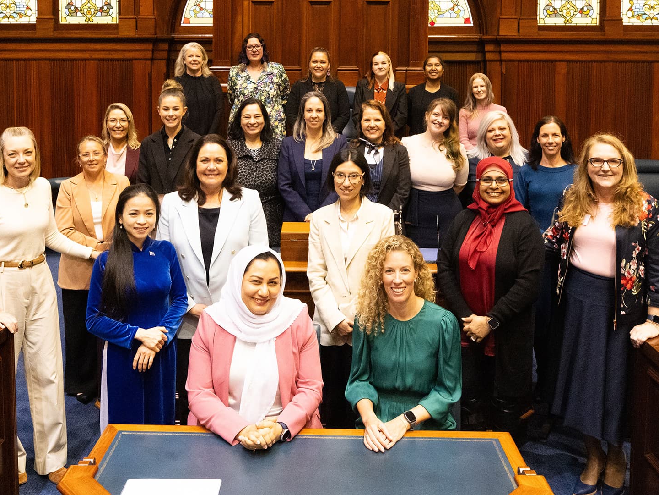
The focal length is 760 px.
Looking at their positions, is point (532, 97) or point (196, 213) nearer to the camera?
point (196, 213)

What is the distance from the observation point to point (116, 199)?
360 cm

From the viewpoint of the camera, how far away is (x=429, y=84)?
534 centimetres

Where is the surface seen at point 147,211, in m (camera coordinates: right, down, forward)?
(-0.67, -0.14, 2.84)

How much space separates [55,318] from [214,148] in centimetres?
98

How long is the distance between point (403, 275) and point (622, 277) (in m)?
0.96

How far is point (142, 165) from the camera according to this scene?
391cm

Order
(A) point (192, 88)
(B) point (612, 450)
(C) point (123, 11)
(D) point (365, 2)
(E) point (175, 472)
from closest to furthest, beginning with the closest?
(E) point (175, 472) → (B) point (612, 450) → (A) point (192, 88) → (D) point (365, 2) → (C) point (123, 11)

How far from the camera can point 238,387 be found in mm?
2445

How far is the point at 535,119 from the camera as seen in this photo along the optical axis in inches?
289

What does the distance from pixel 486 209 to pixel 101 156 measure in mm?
1789

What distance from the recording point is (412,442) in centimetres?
215

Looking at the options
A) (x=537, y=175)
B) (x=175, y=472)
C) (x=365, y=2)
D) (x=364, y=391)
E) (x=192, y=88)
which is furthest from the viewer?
(x=365, y=2)

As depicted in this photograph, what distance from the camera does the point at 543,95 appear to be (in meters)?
7.32

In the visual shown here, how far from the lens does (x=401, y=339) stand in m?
2.55

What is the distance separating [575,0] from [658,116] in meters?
1.36

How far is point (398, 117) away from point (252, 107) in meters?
1.64

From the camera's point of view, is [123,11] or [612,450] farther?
[123,11]

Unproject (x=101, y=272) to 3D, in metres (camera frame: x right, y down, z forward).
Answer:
(-0.84, 0.09, 2.81)

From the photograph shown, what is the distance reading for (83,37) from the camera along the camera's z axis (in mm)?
7454

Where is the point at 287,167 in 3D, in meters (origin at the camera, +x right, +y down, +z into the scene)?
(-0.22, -0.41, 3.93)

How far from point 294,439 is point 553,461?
1.70 metres

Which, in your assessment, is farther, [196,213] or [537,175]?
[537,175]
